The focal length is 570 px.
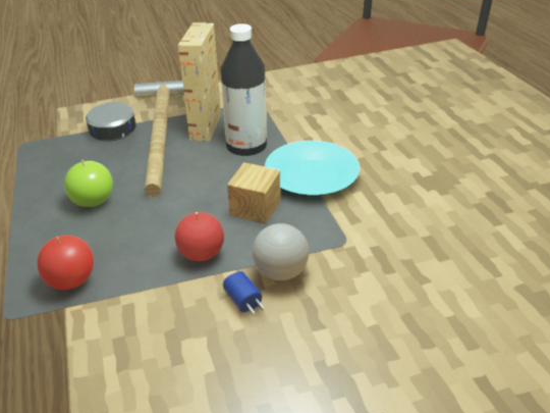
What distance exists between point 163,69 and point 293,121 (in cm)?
193.9

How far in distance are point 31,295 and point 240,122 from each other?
0.400 m

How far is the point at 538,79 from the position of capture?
8.555ft

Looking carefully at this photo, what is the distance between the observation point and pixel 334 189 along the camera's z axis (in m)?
0.821

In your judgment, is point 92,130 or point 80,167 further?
point 92,130

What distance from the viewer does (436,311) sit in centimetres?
66.8

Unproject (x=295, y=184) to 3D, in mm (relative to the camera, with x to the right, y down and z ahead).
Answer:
(31, -34, 855)

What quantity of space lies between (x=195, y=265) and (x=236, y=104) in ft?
0.901

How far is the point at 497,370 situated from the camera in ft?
1.990

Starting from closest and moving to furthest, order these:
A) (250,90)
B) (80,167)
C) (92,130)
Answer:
1. (80,167)
2. (250,90)
3. (92,130)

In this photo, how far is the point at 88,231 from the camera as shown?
2.561ft

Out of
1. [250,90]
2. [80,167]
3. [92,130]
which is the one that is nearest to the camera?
[80,167]

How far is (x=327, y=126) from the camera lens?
99.2 centimetres

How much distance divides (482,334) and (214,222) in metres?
0.334

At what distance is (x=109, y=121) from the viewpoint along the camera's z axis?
95.0 cm

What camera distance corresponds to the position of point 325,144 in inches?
35.92

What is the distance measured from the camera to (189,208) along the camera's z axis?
2.687 ft

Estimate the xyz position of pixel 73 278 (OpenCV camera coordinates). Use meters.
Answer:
(-0.242, 0.087, 0.667)

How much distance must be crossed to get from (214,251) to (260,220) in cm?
10.3

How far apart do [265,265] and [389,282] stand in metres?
0.156

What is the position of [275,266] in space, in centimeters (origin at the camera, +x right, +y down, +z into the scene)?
(0.0, 7.0, 66.5)
